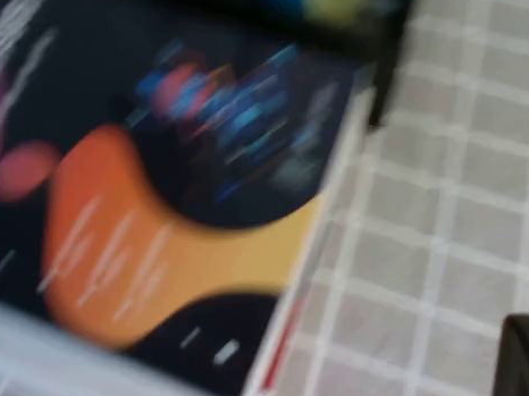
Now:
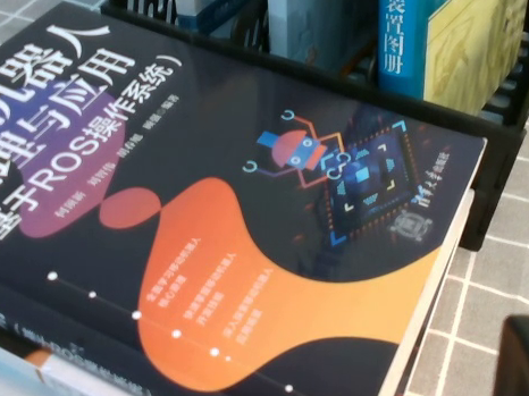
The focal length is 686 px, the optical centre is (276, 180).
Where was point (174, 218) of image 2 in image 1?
[70, 176]
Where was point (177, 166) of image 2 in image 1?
[67, 115]
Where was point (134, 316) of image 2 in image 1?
[44, 284]
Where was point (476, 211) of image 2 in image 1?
[369, 103]
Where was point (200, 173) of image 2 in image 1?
[91, 122]
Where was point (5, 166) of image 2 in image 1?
out of view
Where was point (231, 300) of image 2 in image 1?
[133, 260]
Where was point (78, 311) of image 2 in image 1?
out of view
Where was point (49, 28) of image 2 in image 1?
out of view
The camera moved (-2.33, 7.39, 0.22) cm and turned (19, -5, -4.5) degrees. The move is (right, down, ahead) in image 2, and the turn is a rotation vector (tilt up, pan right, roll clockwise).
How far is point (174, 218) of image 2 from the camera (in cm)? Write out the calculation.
In image 1: (70, 176)
Lens distortion: small
With the camera's turn undone = (70, 176) rotated by (-19, 5, 4.5) degrees = (117, 394)
Parallax in y = 394 - 218 = 176 px
Pixels from centre = 394 - 180 = 214 px
Depth = (focal length * move down - pixels from centre * move ahead) / parallax = (686 * 7.39 - 214 * 0.22) / 176 = (5069.54 - 47.08) / 176 = 5022.46 / 176 = 28.5 cm
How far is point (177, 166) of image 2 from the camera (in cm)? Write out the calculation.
In image 1: (67, 115)
Lens distortion: small
With the camera's turn undone = (67, 115) rotated by (-19, 5, 4.5) degrees = (124, 330)
Parallax in y = 330 - 166 = 164 px
Pixels from centre = 330 - 180 = 150 px
Depth = (focal length * move down - pixels from centre * move ahead) / parallax = (686 * 7.39 - 150 * 0.22) / 164 = (5069.54 - 33) / 164 = 5036.54 / 164 = 30.7 cm
